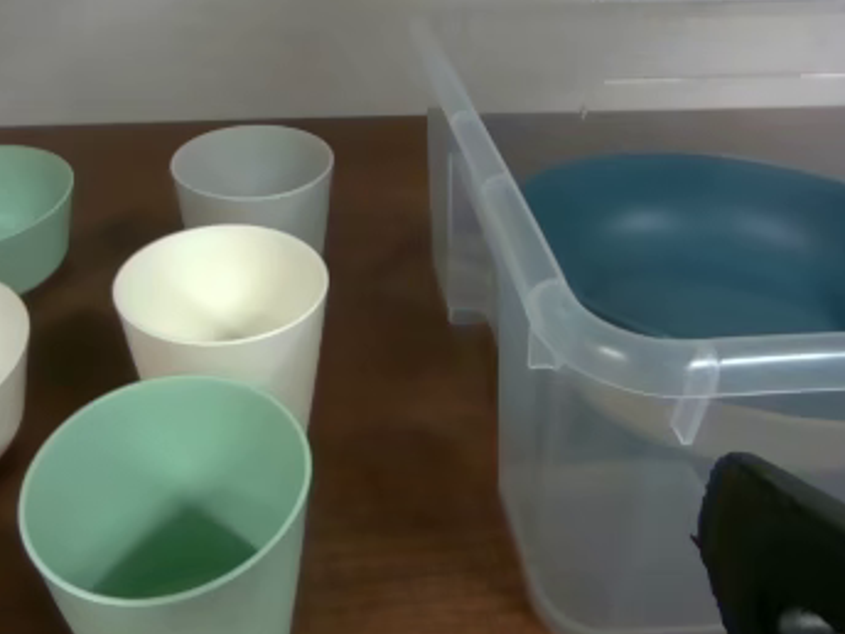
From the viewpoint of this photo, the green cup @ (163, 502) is 26 cm away.
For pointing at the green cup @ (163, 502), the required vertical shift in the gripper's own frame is down.
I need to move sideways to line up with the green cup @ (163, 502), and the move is 6 cm to the left.
